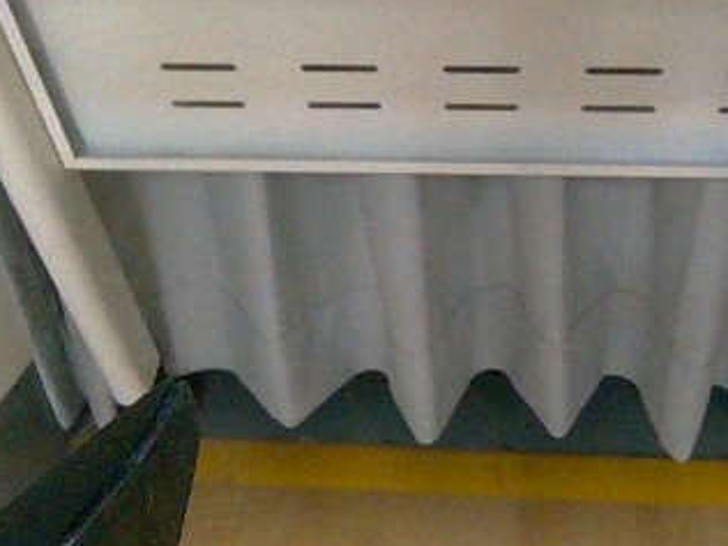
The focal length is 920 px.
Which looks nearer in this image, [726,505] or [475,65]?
[475,65]

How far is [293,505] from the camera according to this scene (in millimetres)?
816

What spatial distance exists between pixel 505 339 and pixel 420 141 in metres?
0.246

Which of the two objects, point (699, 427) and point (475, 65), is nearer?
point (475, 65)

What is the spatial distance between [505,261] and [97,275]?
304 mm

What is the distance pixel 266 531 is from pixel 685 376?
0.371 m

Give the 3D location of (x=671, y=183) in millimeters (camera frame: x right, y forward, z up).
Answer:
(229, 663, 67)

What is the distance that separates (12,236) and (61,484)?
0.692 metres

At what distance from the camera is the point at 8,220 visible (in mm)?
727

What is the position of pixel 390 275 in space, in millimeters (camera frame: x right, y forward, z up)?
(22, 715, -1)

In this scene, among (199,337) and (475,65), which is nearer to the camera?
(475,65)

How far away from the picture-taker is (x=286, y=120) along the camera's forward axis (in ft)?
1.963

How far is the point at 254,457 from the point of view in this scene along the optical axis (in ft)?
2.826

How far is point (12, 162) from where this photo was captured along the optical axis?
594 millimetres

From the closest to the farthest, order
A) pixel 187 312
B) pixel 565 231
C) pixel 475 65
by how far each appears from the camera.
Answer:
pixel 475 65, pixel 565 231, pixel 187 312

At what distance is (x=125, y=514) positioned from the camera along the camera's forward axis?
87 mm

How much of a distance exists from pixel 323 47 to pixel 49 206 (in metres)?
0.212

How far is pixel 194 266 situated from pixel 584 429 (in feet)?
1.217

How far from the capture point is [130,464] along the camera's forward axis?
0.089 m

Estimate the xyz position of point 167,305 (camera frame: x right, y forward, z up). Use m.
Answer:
(-0.162, 0.793, -0.025)

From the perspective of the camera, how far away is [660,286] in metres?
0.717

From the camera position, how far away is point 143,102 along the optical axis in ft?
1.963

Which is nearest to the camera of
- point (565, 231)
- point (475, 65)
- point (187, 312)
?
point (475, 65)
